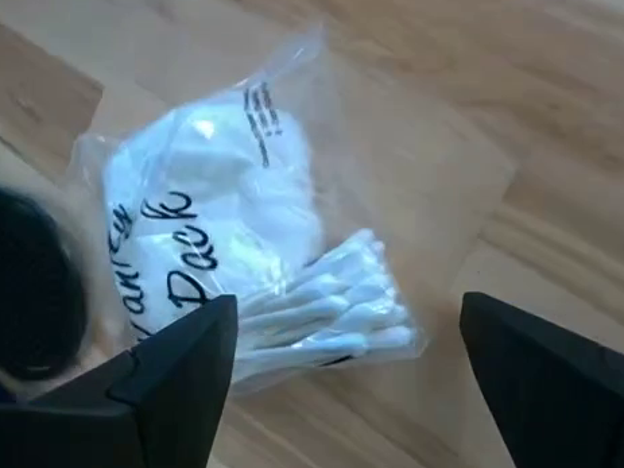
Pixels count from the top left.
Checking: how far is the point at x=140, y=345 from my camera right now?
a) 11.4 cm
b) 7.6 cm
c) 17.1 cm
b
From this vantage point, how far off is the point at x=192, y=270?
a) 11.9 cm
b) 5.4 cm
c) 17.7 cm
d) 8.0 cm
a
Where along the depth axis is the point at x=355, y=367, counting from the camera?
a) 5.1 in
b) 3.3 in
a
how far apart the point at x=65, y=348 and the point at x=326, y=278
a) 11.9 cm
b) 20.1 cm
a
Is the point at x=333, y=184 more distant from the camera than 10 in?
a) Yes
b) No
b
